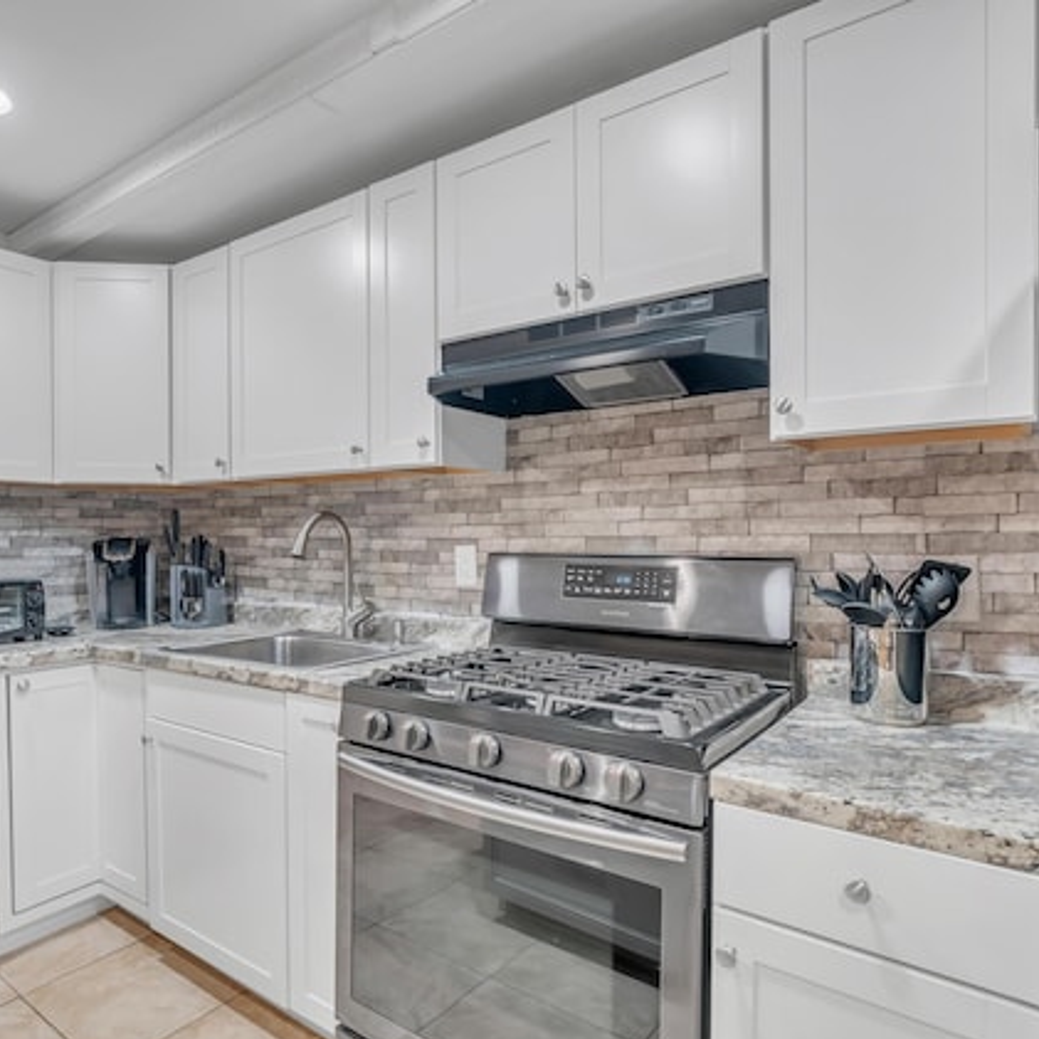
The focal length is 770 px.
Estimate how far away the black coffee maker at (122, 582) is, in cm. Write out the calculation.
Edges: (122, 536), (122, 629)
Real size ≈ 35.6 cm
Size in pixels = 629 − 536 = 93 px
Distance from the camera = focal length × real size ÷ size in pixels = 770 × 35.6 ÷ 93 = 294.8 cm
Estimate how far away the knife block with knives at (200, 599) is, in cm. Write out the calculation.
Edges: (199, 566), (199, 627)
Real size ≈ 23.4 cm
Size in pixels = 627 − 566 = 61 px
Distance from the camera = focal length × real size ÷ size in pixels = 770 × 23.4 ÷ 61 = 295.4 cm
